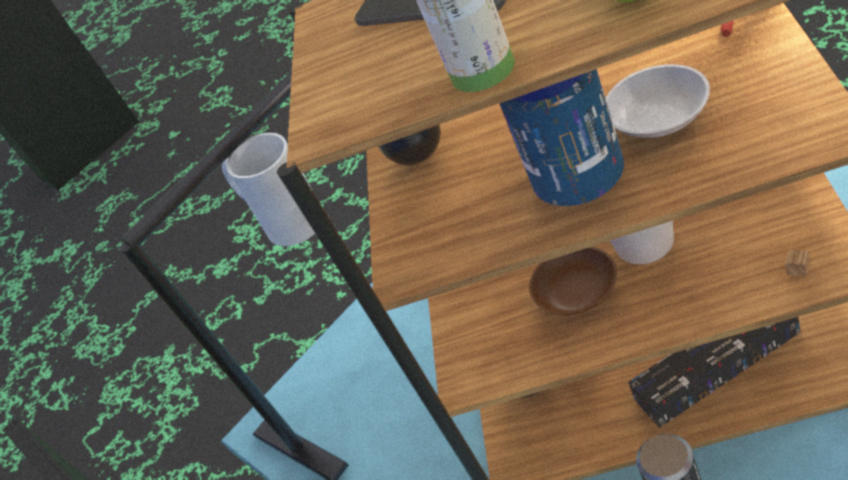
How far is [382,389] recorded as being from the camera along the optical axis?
125.3 centimetres

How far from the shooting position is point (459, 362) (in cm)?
99.4

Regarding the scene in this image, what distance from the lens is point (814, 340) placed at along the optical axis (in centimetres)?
105.9

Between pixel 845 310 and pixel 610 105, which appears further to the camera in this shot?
pixel 845 310

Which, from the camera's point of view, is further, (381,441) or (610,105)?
(381,441)

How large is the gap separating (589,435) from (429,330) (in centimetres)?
30.0

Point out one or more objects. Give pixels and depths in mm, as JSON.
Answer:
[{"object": "block", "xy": [797, 262], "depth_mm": 902}, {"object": "box", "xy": [704, 369], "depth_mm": 1037}]

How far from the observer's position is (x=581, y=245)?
0.810 m

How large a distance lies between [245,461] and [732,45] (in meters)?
0.805

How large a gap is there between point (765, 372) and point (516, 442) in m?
0.293

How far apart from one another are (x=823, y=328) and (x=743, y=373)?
10.4 centimetres

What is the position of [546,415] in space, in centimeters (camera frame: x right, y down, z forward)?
(14.6, 20.9, 112.0)

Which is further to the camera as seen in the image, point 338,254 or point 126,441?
point 126,441

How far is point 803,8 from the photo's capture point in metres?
2.532

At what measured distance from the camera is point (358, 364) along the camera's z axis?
4.267 ft

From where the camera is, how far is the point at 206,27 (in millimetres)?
3818

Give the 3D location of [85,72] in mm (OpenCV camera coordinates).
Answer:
(-1176, -582, 3270)

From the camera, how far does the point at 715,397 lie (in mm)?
1055
